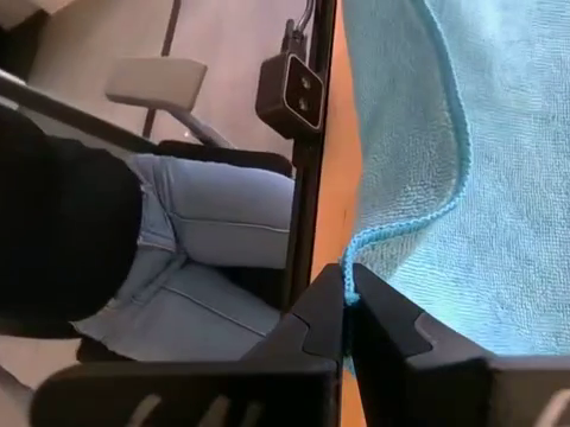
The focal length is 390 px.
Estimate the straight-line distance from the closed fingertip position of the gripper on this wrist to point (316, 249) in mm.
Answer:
165

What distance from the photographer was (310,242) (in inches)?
10.93

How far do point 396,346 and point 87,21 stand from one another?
3.197 metres

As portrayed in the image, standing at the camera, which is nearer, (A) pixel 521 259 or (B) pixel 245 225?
(A) pixel 521 259

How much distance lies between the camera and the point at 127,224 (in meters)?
0.473

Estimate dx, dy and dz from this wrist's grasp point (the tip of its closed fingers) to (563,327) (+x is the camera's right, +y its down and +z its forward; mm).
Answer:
(105, 32, 52)

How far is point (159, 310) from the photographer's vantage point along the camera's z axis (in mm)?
485

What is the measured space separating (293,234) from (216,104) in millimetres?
1409

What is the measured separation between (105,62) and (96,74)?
0.282 feet

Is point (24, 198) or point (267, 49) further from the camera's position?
point (267, 49)

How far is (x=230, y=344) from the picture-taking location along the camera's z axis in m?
0.472

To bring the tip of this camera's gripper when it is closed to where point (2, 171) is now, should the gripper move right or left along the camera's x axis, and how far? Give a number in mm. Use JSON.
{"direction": "left", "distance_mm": 282}

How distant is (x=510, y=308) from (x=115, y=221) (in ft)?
1.383

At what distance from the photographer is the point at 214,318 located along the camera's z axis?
0.485 m

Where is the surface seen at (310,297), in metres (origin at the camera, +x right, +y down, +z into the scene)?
(0.006, 0.018, 0.082)

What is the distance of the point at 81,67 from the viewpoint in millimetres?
2496

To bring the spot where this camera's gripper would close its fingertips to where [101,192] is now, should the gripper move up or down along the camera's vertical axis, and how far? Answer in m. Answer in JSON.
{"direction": "up", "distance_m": 0.043}

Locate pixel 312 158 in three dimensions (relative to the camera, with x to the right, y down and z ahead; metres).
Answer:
(0.022, -0.042, 0.292)

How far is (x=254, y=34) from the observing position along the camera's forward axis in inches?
62.26

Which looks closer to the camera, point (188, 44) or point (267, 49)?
point (267, 49)

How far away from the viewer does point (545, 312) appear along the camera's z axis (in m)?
0.163

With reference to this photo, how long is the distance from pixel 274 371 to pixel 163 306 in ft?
1.595

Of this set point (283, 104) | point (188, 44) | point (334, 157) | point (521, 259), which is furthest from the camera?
point (188, 44)

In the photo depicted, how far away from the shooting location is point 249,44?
1.583m

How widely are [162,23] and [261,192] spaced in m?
1.940

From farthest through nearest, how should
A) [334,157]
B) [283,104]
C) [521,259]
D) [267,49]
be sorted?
[267,49] → [334,157] → [283,104] → [521,259]

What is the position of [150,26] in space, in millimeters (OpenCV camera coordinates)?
(-728, -1016, 2129)
